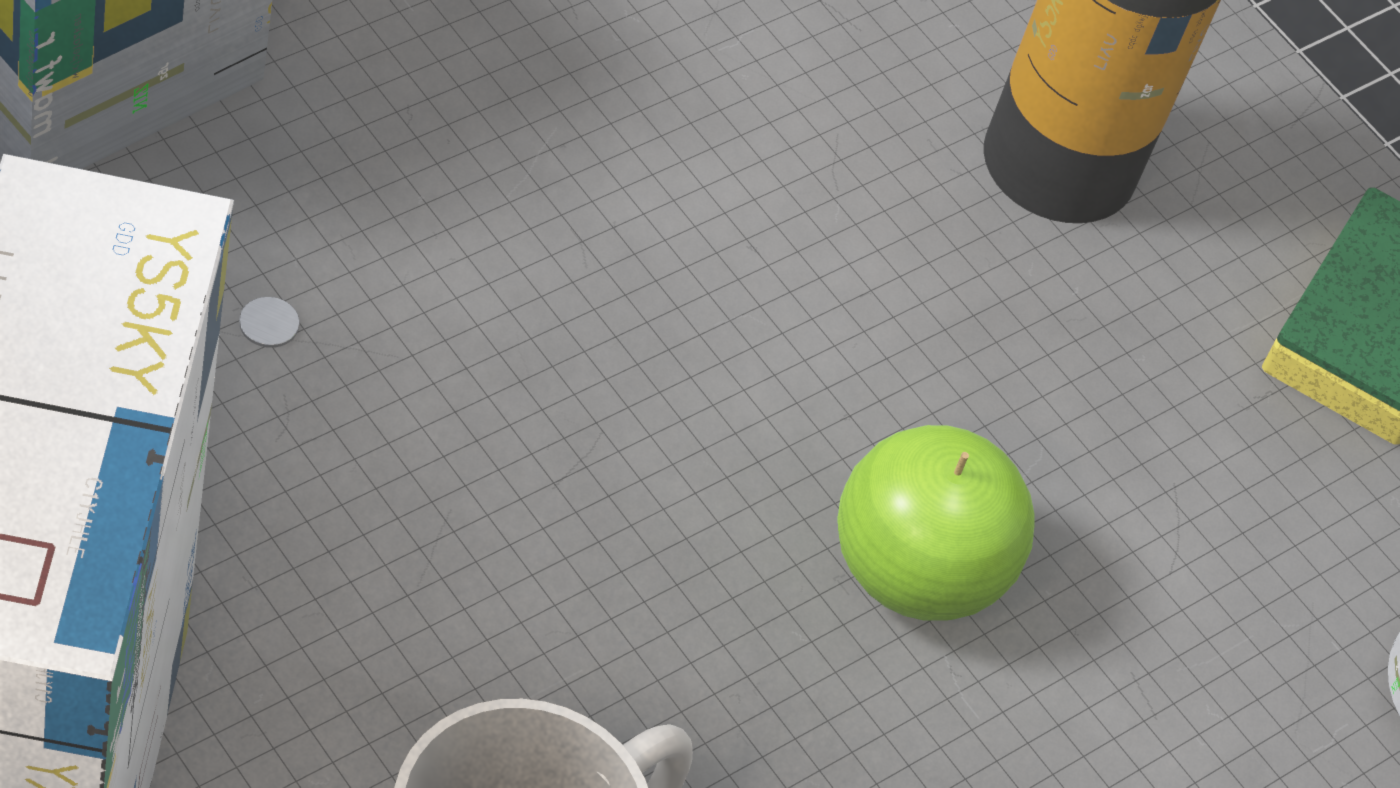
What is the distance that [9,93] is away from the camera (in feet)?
3.725

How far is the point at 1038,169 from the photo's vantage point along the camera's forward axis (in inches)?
48.25

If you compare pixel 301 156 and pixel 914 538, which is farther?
pixel 301 156

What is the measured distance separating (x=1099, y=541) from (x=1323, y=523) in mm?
85

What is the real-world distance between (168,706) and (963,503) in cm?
26.3

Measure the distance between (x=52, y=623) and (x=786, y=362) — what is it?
422mm

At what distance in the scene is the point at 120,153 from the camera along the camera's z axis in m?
1.182

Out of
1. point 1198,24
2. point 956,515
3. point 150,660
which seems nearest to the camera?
point 150,660

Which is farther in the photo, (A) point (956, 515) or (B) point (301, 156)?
(B) point (301, 156)

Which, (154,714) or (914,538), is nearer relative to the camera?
(154,714)

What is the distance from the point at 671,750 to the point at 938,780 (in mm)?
142

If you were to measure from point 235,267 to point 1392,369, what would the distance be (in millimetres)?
413

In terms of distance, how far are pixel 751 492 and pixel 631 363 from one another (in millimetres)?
65

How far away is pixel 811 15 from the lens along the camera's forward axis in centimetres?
128.1

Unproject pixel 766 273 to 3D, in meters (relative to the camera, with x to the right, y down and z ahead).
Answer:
(0.024, -0.043, 1.203)

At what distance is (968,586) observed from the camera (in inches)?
42.95

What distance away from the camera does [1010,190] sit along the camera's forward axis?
1.242 m

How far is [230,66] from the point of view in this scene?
119.2 centimetres

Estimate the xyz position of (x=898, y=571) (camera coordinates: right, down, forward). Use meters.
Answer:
(0.065, 0.058, 1.090)

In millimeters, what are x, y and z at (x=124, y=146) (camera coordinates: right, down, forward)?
(-204, -88, 1182)

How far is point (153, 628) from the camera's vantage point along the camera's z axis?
913 millimetres

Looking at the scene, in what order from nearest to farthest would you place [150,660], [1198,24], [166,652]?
[150,660] → [166,652] → [1198,24]

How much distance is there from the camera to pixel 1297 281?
1247 millimetres
